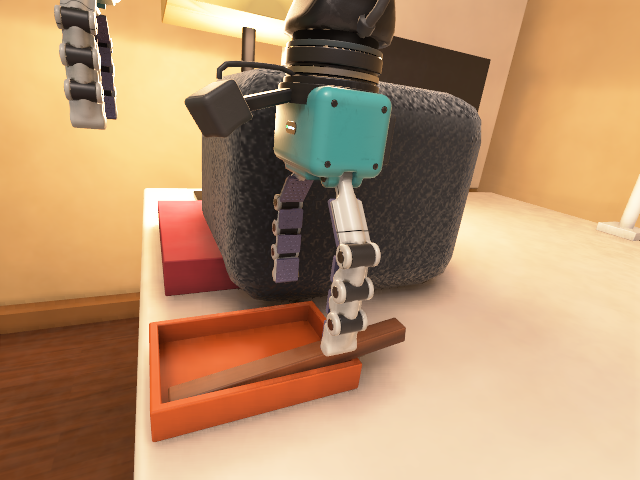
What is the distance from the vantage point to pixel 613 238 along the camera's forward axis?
1.006m

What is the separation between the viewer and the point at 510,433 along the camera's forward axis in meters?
0.308

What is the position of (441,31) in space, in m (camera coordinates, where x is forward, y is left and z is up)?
(1.237, -0.428, 0.734)

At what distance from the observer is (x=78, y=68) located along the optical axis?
26.1 cm

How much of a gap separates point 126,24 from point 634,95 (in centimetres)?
183.2

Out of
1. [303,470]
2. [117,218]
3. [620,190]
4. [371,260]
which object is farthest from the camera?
[117,218]

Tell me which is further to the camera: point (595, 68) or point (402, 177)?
point (595, 68)

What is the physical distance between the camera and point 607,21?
123.7 centimetres

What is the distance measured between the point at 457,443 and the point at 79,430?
4.105 ft

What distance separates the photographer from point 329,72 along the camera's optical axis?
0.673ft

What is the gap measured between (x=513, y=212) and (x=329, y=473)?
3.846ft

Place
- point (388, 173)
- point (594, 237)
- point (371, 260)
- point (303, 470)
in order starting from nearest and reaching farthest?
1. point (371, 260)
2. point (303, 470)
3. point (388, 173)
4. point (594, 237)

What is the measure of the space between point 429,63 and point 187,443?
1083 millimetres

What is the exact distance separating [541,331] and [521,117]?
1380mm

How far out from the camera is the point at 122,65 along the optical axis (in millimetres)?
1379

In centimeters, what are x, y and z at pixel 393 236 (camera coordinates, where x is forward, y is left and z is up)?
(46.2, -9.7, 0.5)

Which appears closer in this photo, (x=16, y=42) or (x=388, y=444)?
(x=388, y=444)

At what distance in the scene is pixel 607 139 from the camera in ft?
4.115

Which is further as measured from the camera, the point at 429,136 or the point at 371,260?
the point at 429,136

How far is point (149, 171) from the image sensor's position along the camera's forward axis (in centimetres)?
155.0

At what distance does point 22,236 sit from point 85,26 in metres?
1.592

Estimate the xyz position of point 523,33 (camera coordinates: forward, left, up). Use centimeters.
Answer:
(151.3, -87.7, 88.9)

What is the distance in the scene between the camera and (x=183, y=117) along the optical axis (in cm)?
153.1
